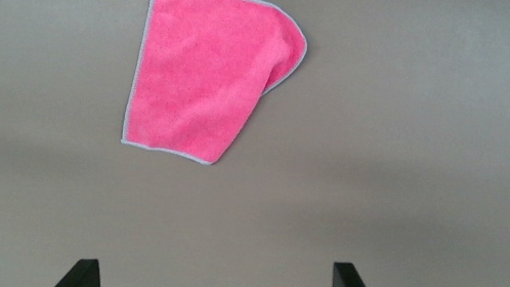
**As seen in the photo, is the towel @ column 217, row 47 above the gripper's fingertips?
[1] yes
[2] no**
1

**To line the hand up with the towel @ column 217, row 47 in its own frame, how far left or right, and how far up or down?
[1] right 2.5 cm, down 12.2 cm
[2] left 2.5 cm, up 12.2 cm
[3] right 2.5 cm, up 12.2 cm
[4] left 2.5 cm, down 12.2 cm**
2

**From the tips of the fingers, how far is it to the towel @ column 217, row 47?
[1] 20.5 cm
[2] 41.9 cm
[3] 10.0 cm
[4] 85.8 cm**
2

